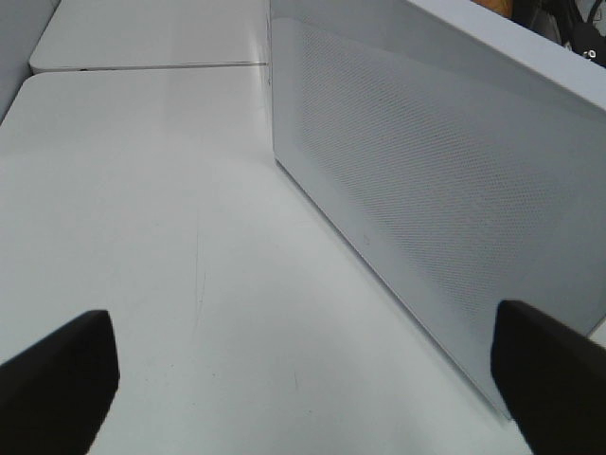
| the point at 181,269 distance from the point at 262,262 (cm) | 7.7 |
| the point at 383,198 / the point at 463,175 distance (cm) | 9.3 |
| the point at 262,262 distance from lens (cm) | 44.8 |
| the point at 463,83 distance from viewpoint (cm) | 25.9 |
